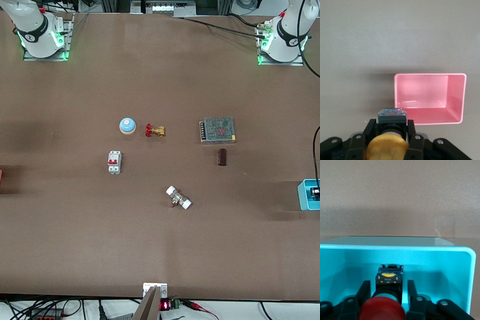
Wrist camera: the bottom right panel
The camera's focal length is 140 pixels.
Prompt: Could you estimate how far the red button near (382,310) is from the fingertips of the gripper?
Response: That's about 6 centimeters.

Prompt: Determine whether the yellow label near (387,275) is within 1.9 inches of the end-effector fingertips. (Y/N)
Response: Y

